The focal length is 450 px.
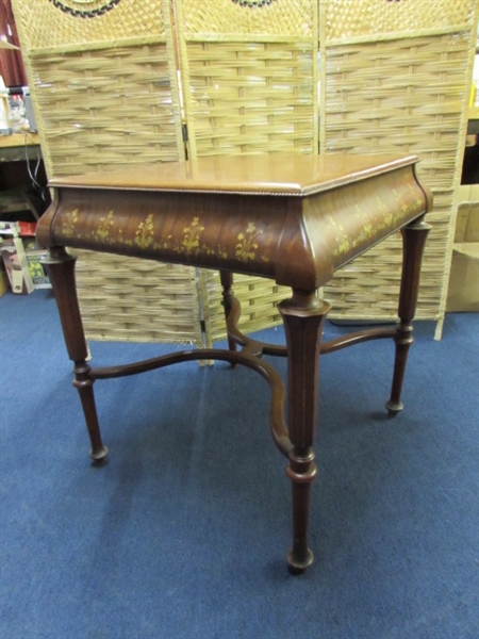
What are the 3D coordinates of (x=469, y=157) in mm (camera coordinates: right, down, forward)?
(1095, -771, 2117)

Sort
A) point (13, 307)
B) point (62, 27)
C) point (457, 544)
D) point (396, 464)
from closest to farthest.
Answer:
1. point (457, 544)
2. point (396, 464)
3. point (62, 27)
4. point (13, 307)

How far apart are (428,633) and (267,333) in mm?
1173

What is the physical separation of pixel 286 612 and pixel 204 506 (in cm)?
29

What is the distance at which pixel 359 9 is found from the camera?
1343 millimetres

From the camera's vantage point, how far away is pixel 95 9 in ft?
4.09

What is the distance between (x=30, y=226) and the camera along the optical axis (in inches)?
94.7

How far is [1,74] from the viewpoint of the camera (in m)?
2.78

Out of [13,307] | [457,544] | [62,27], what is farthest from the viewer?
[13,307]

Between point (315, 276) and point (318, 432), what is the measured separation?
0.75 metres

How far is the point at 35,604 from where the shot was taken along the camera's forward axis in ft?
2.60

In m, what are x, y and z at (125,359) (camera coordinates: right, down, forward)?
(-0.42, 0.15, 1.65)

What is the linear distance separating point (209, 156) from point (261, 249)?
0.91 metres

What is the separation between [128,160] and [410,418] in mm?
1139

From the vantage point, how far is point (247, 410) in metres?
1.30

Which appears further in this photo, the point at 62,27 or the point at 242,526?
the point at 62,27

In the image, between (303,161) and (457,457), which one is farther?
(457,457)

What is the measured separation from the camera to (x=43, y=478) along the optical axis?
1088 millimetres

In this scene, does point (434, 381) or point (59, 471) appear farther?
point (434, 381)

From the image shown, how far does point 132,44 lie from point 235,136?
0.38 meters

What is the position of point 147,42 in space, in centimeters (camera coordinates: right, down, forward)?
(-26, -77, 124)

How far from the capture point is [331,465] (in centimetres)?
108

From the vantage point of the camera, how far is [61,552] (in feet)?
2.92
